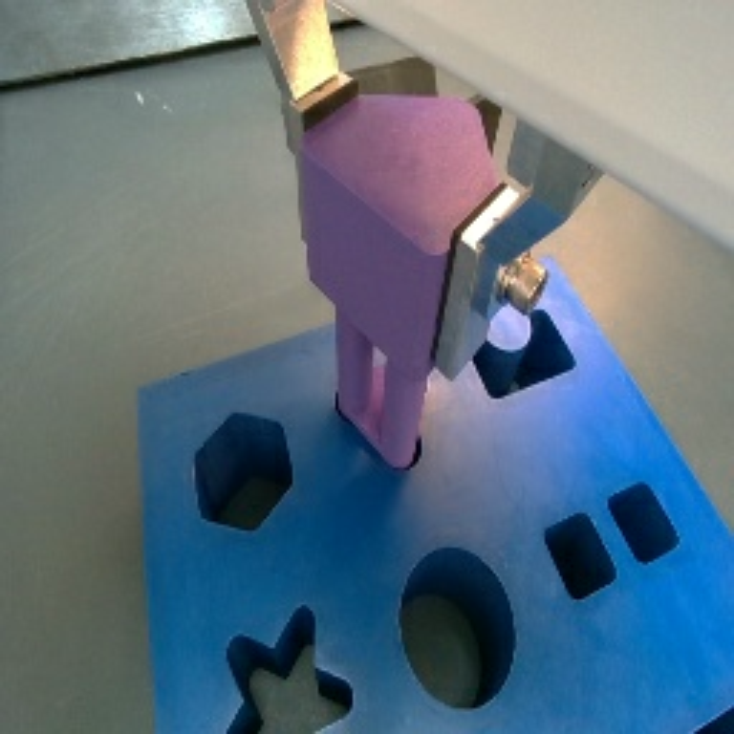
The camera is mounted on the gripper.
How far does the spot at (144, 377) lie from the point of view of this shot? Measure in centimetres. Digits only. 26.9
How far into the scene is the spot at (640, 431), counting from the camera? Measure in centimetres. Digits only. 20.6
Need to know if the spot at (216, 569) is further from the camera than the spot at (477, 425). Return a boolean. false
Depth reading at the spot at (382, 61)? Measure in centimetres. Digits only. 44.3
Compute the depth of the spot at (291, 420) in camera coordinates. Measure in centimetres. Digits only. 20.1
